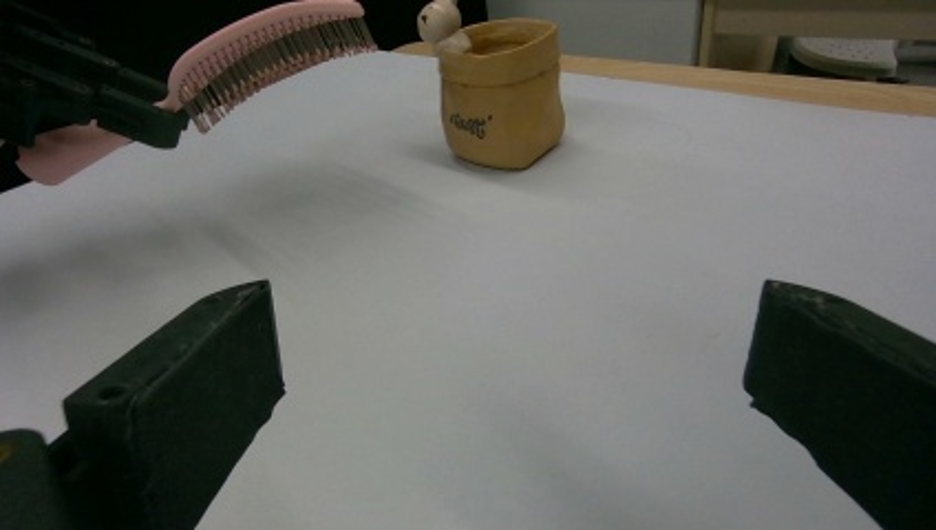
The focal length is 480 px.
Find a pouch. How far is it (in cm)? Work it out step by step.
Position in the image: (502, 96)
Edges: (442, 100), (559, 89)
Apparent size = √((559 − 442)² + (100 − 89)²) = 118 px
Actual size ≈ 7.5 cm
Depth = focal length × actual size / apparent size = 480 × 7.5 / 118 = 30.5 cm
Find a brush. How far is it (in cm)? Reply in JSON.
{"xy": [266, 49], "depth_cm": 26.6}
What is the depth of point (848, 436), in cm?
7.3
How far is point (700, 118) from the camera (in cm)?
32.9
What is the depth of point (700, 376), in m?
0.176
